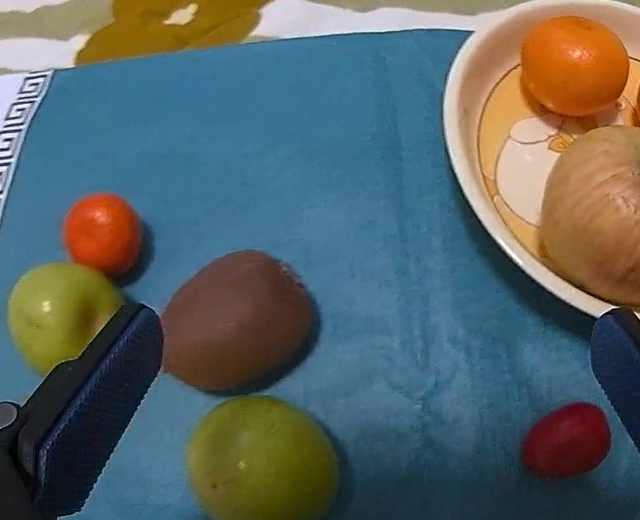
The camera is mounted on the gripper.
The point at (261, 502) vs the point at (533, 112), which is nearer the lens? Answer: The point at (261, 502).
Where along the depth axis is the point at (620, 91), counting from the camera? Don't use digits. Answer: Twenty-one centimetres.
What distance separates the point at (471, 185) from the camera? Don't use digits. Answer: Twenty centimetres.
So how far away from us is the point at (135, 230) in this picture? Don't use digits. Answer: Twenty-two centimetres.
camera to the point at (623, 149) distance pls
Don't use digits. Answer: Sixteen centimetres.
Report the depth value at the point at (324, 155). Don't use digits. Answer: Twenty-five centimetres.
